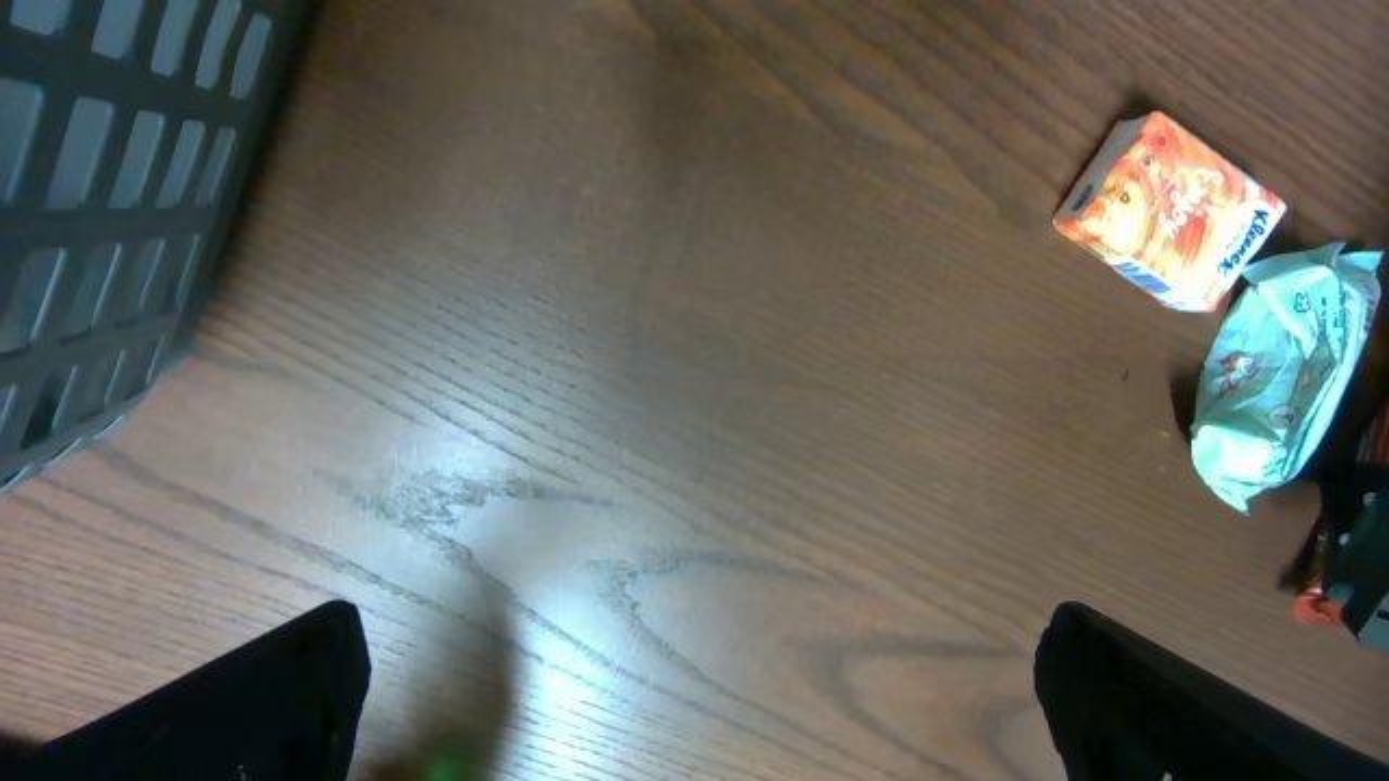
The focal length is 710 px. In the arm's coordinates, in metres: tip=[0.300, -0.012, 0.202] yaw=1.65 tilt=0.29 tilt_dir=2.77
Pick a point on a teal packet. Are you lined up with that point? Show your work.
Teal packet: at (1294, 333)
Spot straight below the gripper: (632, 377)
Error right in the image ≈ 0.286 m
Error up in the image ≈ 0.022 m
Image right, in the arm's axes = (cos(yaw), sin(yaw)) = (cos(1.65), sin(1.65)) = (-0.079, 0.997)
Image up, in the arm's axes = (-sin(yaw), cos(yaw)) = (-0.997, -0.079)
Move = error right × image right + error up × image up = 0.286 × (-0.079, 0.997) + 0.022 × (-0.997, -0.079) = (-0.045, 0.283) m
Goal = tip + move = (0.300, -0.012) + (-0.045, 0.283) = (0.255, 0.271) m
Distance to move = √((-0.045)² + 0.283²) = 0.287 m
Lined up (within 0.02 m)? 0.287 ≥ 0.02, so no
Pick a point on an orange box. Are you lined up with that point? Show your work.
Orange box: at (1168, 213)
Spot straight below the gripper: (632, 377)
Error right in the image ≈ 0.212 m
Error up in the image ≈ 0.070 m
Image right, in the arm's axes = (cos(yaw), sin(yaw)) = (cos(1.65), sin(1.65)) = (-0.079, 0.997)
Image up, in the arm's axes = (-sin(yaw), cos(yaw)) = (-0.997, -0.079)
Move = error right × image right + error up × image up = 0.212 × (-0.079, 0.997) + 0.070 × (-0.997, -0.079) = (-0.087, 0.206) m
Goal = tip + move = (0.300, -0.012) + (-0.087, 0.206) = (0.213, 0.194) m
Distance to move = √((-0.087)² + 0.206²) = 0.224 m
Lined up (within 0.02 m)? 0.224 ≥ 0.02, so no
